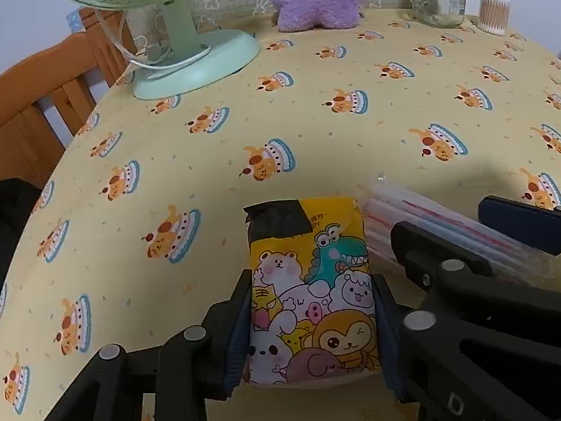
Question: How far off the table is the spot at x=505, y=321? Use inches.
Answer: 2.3 inches

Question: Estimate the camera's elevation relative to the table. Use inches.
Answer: 4.9 inches

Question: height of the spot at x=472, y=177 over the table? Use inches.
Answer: 0.0 inches

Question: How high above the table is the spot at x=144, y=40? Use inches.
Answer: 1.0 inches

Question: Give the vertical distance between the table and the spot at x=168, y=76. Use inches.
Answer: 0.6 inches

